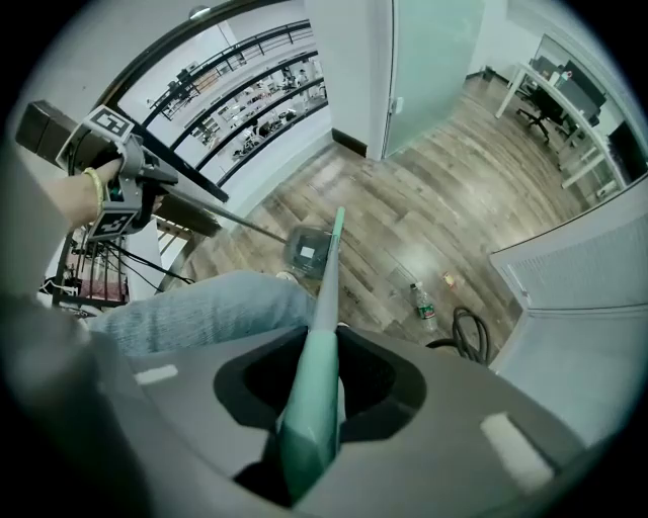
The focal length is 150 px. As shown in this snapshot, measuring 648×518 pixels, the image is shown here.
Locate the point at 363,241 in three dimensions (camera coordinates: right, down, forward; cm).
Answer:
(21.0, -6.0, 80.9)

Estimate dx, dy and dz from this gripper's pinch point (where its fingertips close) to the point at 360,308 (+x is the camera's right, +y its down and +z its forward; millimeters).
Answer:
(188, 227, 627)

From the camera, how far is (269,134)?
0.810 meters

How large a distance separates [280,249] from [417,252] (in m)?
0.766

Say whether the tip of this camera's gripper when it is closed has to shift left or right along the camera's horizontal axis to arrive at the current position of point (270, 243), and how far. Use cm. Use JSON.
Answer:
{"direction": "left", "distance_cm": 32.4}

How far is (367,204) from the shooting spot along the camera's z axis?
0.855 meters

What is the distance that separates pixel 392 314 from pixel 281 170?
1098 mm

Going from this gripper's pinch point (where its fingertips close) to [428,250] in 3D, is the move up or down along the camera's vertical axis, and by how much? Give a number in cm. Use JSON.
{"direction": "up", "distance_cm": 6.4}

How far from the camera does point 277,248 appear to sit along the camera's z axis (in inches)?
35.04

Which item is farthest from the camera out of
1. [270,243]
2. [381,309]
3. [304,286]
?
[270,243]

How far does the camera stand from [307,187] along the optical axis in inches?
37.66

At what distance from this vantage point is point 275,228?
36.43 inches

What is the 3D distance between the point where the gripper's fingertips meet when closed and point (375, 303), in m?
0.700

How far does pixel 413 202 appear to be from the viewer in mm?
808

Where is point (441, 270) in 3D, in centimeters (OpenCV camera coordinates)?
(62.1, 9.7, 69.7)

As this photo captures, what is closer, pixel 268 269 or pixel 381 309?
pixel 381 309

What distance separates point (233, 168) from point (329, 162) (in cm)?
64.2

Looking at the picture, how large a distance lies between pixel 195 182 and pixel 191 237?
0.600 m

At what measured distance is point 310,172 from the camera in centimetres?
98.4

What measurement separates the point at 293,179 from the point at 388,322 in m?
1.054

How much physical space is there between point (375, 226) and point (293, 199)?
21.21 inches

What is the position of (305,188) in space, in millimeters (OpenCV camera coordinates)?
(-128, -419, 957)

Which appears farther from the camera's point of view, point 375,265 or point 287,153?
point 287,153

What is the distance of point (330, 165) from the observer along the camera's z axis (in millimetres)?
970

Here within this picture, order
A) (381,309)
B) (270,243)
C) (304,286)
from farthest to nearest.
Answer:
(270,243) → (304,286) → (381,309)

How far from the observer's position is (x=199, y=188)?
775mm

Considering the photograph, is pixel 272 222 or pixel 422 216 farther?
pixel 272 222
